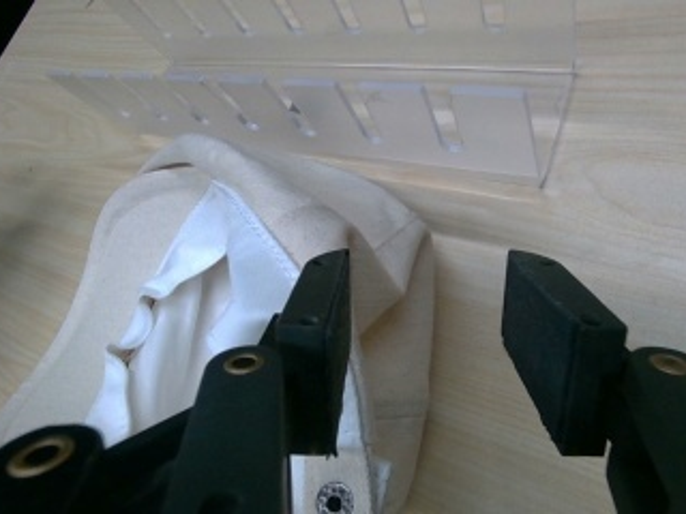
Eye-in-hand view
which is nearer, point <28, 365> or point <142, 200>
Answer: point <142, 200>
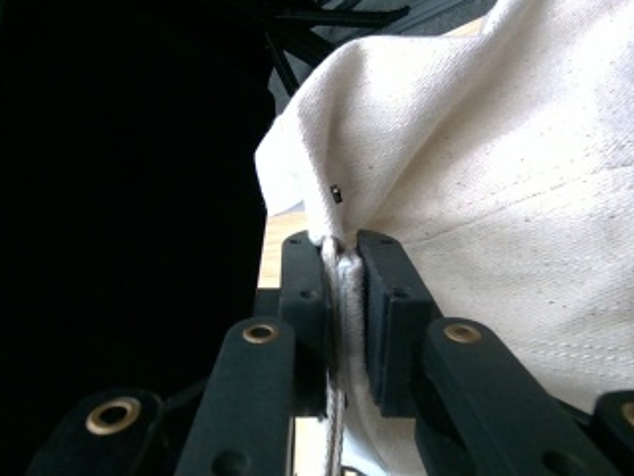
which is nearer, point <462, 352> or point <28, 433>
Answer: point <462, 352>
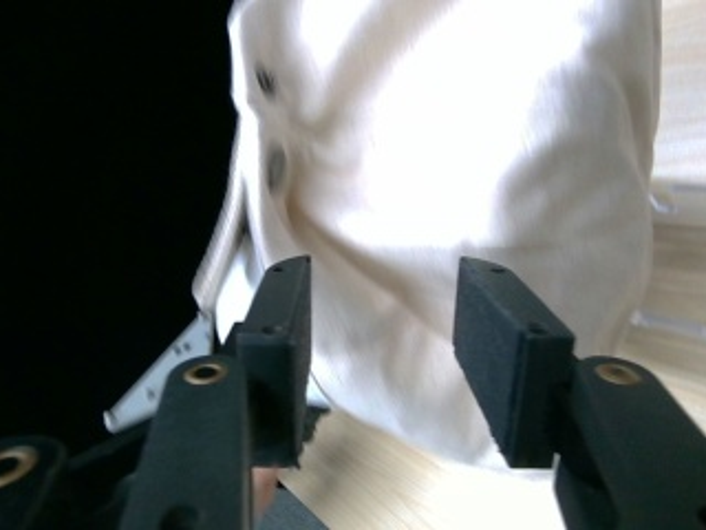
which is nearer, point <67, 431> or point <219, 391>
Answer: point <219, 391>
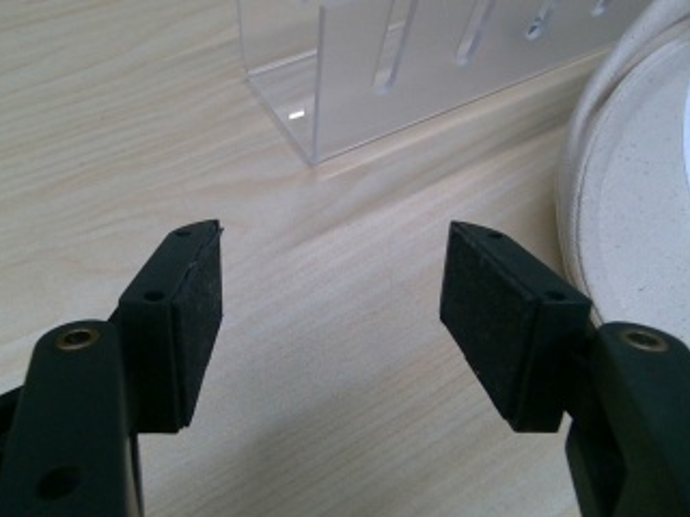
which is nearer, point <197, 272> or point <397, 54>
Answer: point <197, 272>
